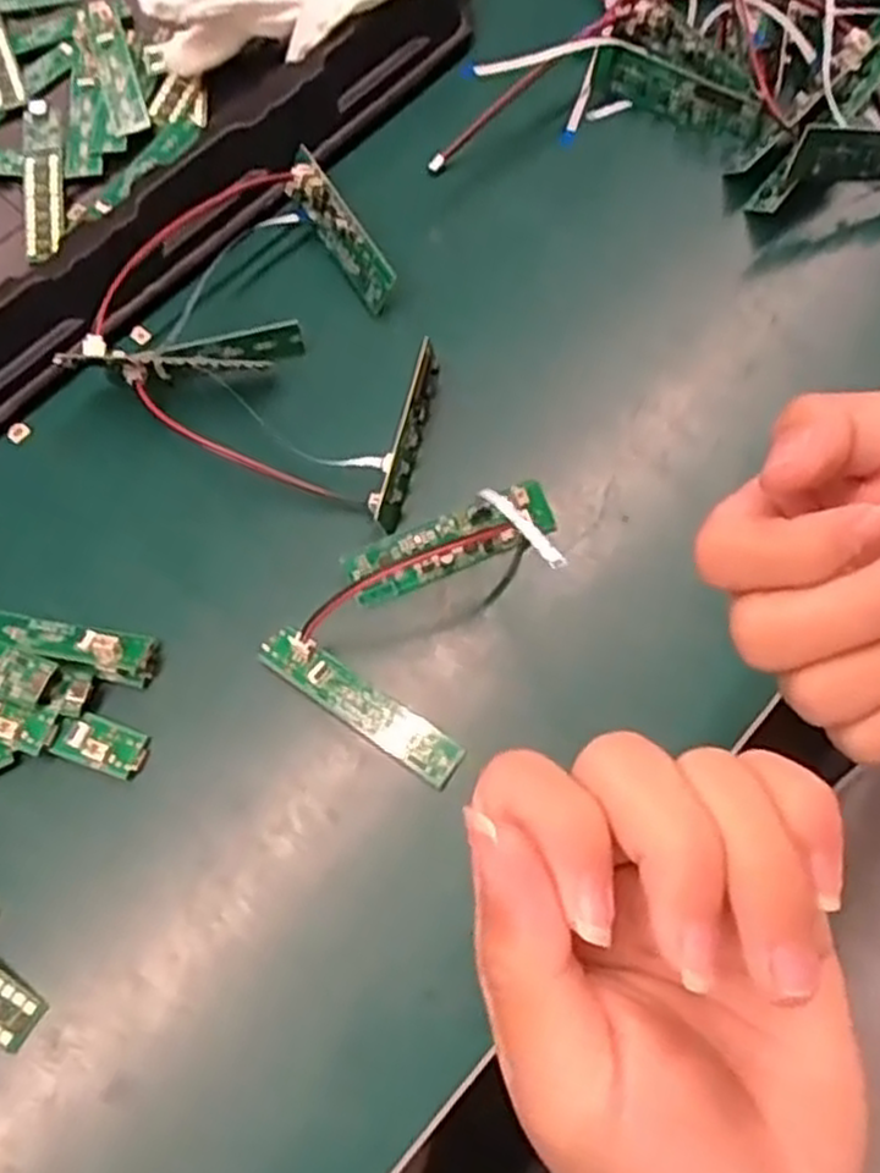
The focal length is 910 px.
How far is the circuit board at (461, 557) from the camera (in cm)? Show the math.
Opposite edges: (349, 580), (547, 499)
Physical size: about 8.4 cm
Apparent size = sqrt((547 - 349)^2 + (580 - 499)^2) = 214 px
Distance from the camera = focal length * physical size / apparent size = 910 * 8.4 / 214 = 35.7 cm
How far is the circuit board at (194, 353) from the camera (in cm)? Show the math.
Opposite edges: (54, 364), (304, 345)
Physical size: about 10.3 cm
Apparent size = sqrt((304 - 54)^2 + (364 - 345)^2) = 251 px
Distance from the camera = focal length * physical size / apparent size = 910 * 10.3 / 251 = 37.3 cm
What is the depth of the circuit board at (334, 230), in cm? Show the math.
Opposite edges: (294, 164), (387, 301)
Physical size: about 7.2 cm
Apparent size = sqrt((387 - 294)^2 + (301 - 164)^2) = 166 px
Distance from the camera = focal length * physical size / apparent size = 910 * 7.2 / 166 = 39.5 cm
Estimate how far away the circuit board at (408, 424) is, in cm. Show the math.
Opposite edges: (430, 340), (380, 527)
Physical size: about 7.8 cm
Apparent size = sqrt((430 - 380)^2 + (527 - 340)^2) = 194 px
Distance from the camera = focal length * physical size / apparent size = 910 * 7.8 / 194 = 36.6 cm
